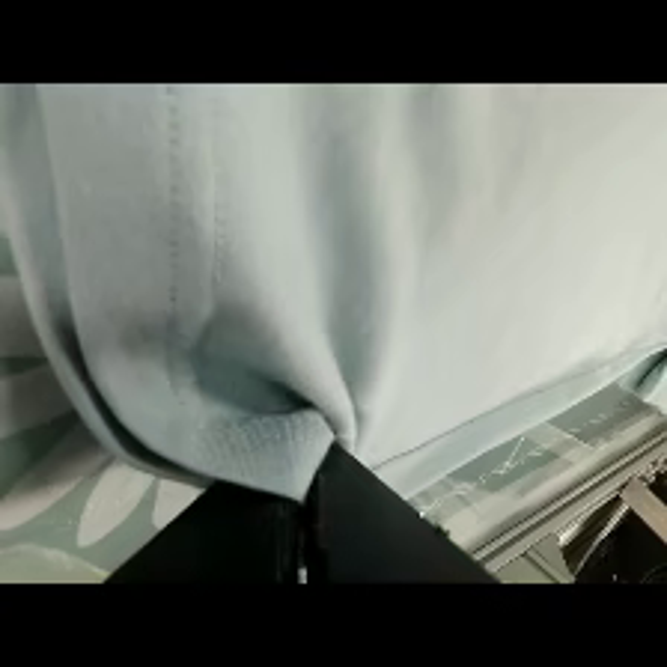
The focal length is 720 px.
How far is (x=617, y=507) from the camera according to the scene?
0.56 meters

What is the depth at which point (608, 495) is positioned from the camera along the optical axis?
1.720 ft
